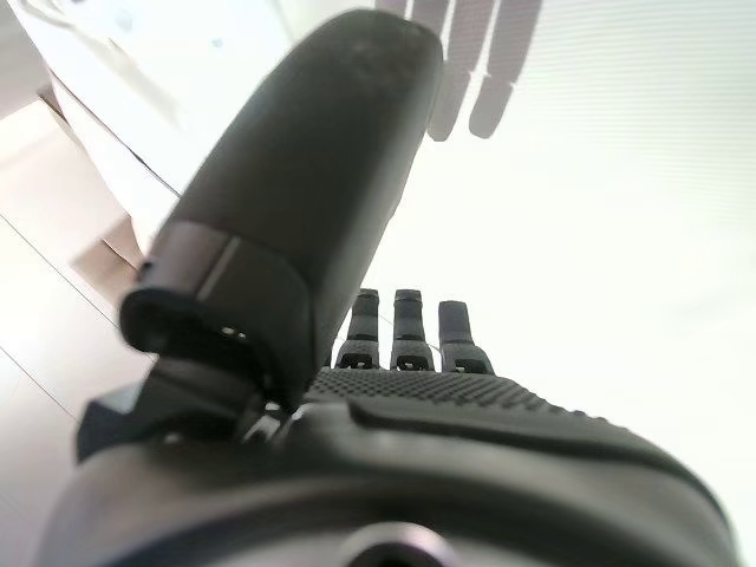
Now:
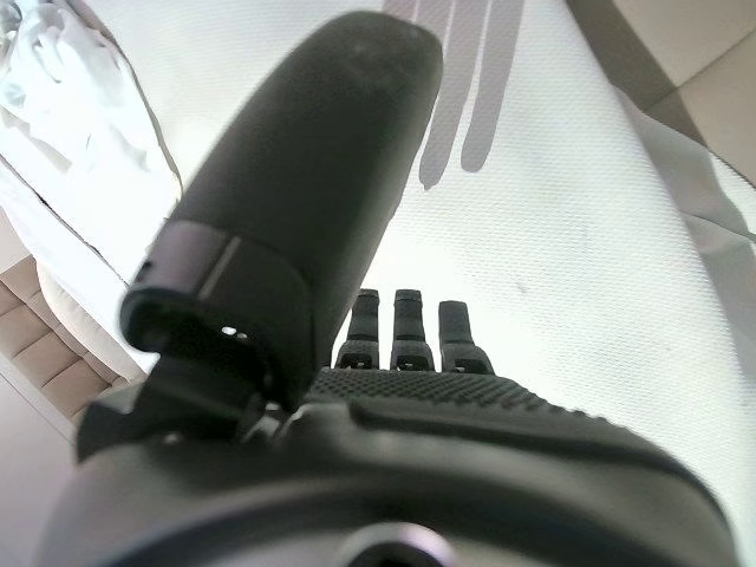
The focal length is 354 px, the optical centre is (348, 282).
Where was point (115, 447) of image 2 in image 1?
on the gripper
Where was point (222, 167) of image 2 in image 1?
on the gripper
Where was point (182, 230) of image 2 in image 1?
on the gripper
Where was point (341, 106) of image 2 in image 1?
on the gripper
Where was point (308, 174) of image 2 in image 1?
on the gripper
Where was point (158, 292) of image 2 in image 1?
on the gripper
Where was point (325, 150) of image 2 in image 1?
on the gripper
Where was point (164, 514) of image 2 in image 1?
on the gripper
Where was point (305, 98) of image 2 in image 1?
on the gripper
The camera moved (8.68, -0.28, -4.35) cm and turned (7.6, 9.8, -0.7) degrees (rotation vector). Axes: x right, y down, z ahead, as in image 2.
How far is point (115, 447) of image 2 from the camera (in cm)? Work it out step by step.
In image 1: it moves with the camera, so can't triangulate
Depth: about 4.7 cm
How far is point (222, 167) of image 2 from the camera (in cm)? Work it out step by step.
In image 1: it moves with the camera, so can't triangulate
Depth: about 5.2 cm
